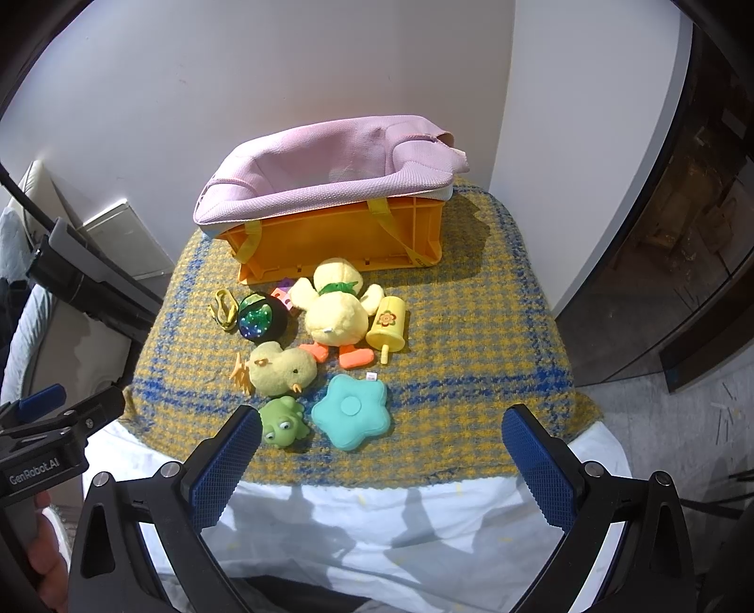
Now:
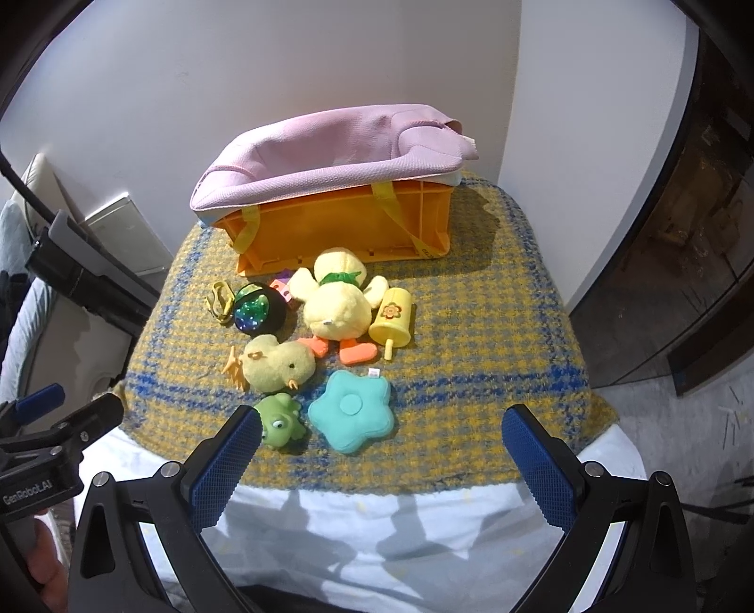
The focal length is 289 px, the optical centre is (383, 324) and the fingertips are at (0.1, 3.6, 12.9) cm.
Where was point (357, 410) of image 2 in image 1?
[356, 411]
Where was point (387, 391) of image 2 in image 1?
[383, 393]
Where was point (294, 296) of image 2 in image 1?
[295, 304]
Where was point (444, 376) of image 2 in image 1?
[436, 378]
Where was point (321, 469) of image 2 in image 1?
[324, 466]
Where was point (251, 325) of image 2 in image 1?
[256, 332]
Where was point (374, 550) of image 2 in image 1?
[375, 540]
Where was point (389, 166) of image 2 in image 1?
[384, 183]
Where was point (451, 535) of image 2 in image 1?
[445, 525]
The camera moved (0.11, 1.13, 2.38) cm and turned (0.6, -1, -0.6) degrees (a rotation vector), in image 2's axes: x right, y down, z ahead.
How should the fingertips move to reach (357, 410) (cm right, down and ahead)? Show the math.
In image 1: (356, 411)
Lens distortion: small
Without the rotation = (356, 411) rotated by (-0.6, 1, 0.6) degrees = (360, 414)
Disparity in y = 414 - 410 = 4 px, too small to triangulate
Depth ~ 26.6 cm
Right of the camera ~ -2.5 cm
Down from the camera ~ 8.2 cm
Offset = (right, down, depth) - fingertips = (-2.5, 8.2, 26.6) - (0.1, 3.6, 12.9) = (-2.6, 4.6, 13.7) cm
Between the fingers? no
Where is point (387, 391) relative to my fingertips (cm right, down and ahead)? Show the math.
In image 1: (383, 393)
Lens distortion: small
Without the rotation = (383, 393) rotated by (-0.6, 1, 0.6) degrees = (387, 396)
Disparity in y = 396 - 391 = 5 px, too small to triangulate
Depth ~ 27.6 cm
Right of the camera ~ 0.4 cm
Down from the camera ~ 6.6 cm
Offset = (right, down, depth) - fingertips = (0.4, 6.6, 27.6) - (0.1, 3.6, 12.9) = (0.3, 3.0, 14.7) cm
Between the fingers? no
